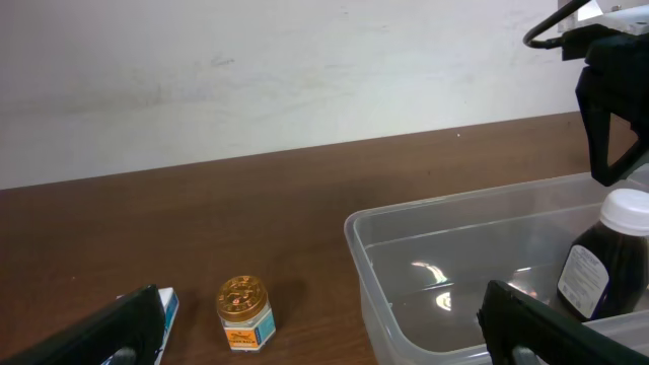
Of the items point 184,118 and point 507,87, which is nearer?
point 184,118

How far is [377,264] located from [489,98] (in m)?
0.530

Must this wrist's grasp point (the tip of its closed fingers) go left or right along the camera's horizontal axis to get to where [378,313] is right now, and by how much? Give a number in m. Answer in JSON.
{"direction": "right", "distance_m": 0.030}

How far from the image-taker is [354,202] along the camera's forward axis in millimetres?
457

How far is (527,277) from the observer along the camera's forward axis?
0.316 m

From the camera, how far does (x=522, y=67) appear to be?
0.641 meters

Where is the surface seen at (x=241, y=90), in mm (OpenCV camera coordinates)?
(-144, -159, 563)

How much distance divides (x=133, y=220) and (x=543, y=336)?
1.621ft

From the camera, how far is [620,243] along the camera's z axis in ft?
0.745

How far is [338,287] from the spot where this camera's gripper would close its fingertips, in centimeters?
23.8

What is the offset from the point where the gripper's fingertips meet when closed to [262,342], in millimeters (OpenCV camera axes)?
(-51, 95, 170)

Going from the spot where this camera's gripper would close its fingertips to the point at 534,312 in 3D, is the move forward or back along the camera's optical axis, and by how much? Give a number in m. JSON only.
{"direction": "back", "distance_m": 0.022}

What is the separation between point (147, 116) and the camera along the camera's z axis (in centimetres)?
55.3

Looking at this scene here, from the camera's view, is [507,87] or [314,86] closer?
[314,86]

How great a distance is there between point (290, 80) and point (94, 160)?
0.369 metres

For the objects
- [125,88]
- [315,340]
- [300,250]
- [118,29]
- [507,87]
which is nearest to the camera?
[315,340]

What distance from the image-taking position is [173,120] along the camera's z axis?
0.564 metres

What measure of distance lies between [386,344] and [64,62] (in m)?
0.601

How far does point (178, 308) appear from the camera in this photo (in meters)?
0.312

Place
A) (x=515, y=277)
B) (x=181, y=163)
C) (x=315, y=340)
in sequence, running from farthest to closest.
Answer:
(x=181, y=163)
(x=515, y=277)
(x=315, y=340)

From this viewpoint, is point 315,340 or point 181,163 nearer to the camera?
point 315,340

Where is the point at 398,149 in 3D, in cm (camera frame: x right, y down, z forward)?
(13.1, -6.2, 59.8)

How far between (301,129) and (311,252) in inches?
11.98

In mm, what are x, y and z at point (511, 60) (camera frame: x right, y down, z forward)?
(359, -238, 630)

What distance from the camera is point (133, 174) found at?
1.901ft

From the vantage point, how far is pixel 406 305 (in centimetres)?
29.7

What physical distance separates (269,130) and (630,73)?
49.7cm
